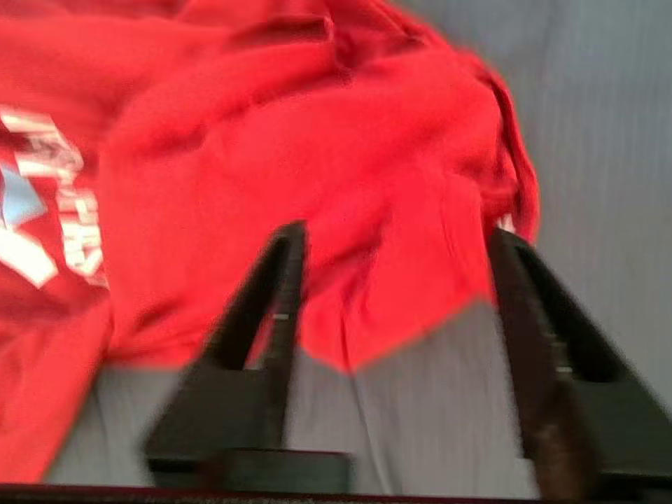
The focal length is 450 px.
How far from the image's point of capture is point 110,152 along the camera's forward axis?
191 millimetres

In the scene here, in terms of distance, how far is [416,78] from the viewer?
7.15 inches

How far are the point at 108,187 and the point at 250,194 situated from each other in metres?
0.061

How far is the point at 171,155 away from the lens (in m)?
0.191

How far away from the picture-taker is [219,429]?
6.6 cm

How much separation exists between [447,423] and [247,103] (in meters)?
0.182

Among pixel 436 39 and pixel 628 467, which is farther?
pixel 436 39

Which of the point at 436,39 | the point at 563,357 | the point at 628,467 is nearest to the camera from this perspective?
the point at 628,467

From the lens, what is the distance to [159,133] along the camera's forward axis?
0.614ft

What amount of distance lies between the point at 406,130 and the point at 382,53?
0.107 ft

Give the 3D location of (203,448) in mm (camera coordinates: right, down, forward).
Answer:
(-18, 27, 63)

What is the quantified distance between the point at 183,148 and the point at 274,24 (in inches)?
2.41

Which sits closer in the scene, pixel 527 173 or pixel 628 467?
pixel 628 467

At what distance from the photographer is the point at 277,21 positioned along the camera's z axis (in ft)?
0.565

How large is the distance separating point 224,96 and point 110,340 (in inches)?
5.38

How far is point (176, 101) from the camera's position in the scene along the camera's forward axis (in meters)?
0.181

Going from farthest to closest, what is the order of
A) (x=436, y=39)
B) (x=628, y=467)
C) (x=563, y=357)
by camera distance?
1. (x=436, y=39)
2. (x=563, y=357)
3. (x=628, y=467)

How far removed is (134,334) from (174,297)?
0.036m

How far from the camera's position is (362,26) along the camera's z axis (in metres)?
0.185

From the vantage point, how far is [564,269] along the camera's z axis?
22.0cm

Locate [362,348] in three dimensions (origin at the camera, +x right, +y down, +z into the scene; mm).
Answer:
(12, 43, 203)

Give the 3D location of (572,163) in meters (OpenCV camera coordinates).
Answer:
(0.113, -0.043, 0.210)

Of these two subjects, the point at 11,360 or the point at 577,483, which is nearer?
the point at 577,483
